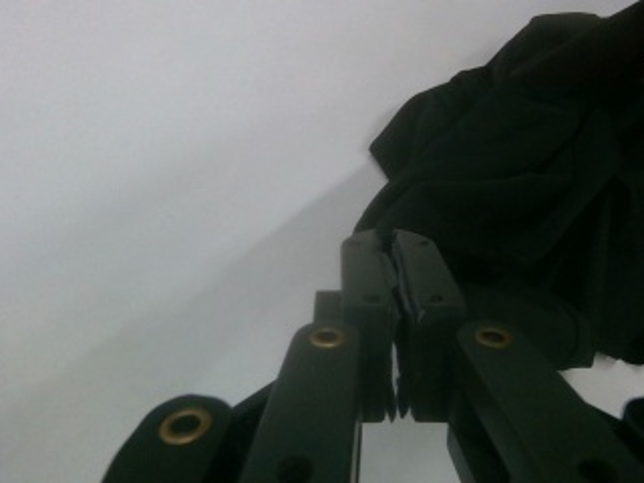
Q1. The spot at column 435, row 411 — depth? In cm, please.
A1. 7.7 centimeters

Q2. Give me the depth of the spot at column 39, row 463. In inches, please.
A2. 5.7 inches

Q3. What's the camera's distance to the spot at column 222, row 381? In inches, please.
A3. 6.5 inches

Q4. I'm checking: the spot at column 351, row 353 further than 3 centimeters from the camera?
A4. yes

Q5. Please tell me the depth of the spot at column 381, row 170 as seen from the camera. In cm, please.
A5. 23.4 centimeters

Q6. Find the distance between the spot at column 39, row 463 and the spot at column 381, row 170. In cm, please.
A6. 18.8 centimeters

